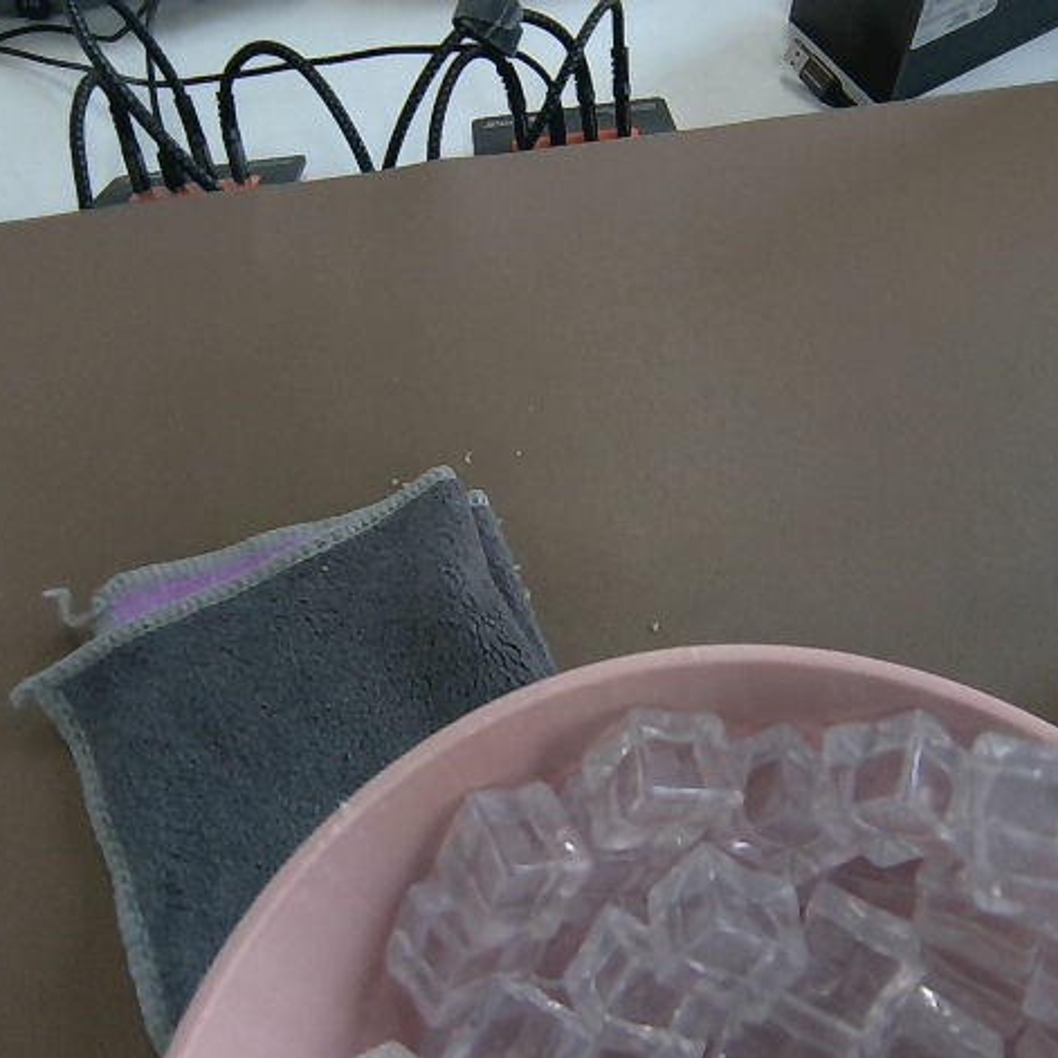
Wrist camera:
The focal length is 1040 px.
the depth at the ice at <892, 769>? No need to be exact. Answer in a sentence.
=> It's roughly 8 in from the lens.
